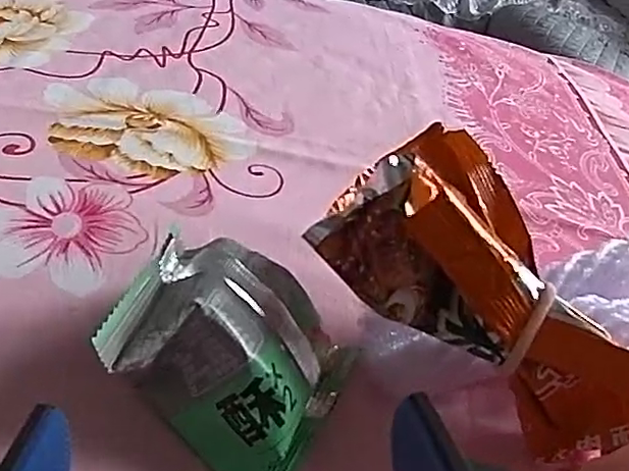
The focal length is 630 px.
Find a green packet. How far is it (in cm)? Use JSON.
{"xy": [229, 366], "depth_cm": 17.0}
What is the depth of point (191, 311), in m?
0.169
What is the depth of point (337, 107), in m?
0.345
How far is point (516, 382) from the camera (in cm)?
18.1
